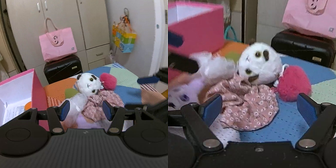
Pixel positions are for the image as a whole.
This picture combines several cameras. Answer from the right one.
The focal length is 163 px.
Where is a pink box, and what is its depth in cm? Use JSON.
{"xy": [196, 27], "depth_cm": 31.8}
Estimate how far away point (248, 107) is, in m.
0.225
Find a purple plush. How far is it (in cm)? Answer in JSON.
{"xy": [181, 92], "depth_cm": 21.4}
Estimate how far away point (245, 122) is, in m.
0.208
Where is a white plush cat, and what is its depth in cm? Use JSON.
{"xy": [259, 64], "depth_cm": 26.4}
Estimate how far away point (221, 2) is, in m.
1.253
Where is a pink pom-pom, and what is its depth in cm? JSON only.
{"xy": [294, 83], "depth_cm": 25.7}
